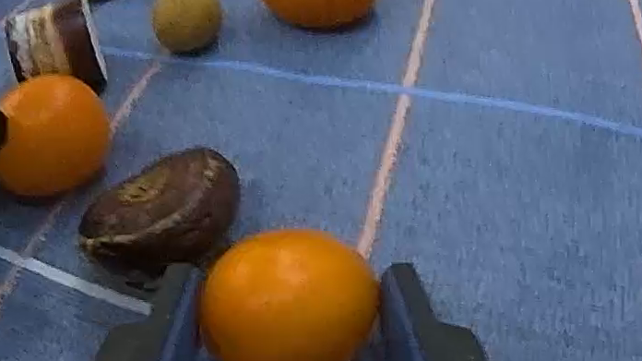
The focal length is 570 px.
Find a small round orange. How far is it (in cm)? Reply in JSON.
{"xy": [287, 311], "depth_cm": 10.2}
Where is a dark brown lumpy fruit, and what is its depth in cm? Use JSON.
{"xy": [161, 204], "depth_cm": 12.7}
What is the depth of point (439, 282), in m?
0.132
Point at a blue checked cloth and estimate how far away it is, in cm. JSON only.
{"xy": [556, 71], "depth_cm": 18.0}
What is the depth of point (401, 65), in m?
0.189
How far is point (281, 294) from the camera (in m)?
0.103
